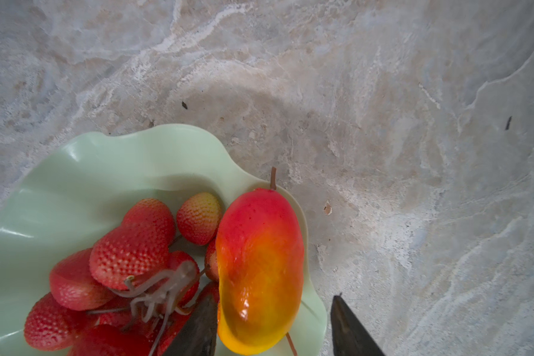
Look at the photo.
Would lining up on the pale green fruit bowl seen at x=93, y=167 mean heading right? Nope
from the fingertips, is the red-yellow mango under 0.04 m away Yep
In the approach direction, what's the distance between the fingertips and the pale green fruit bowl? [m] Close to 0.067 m.
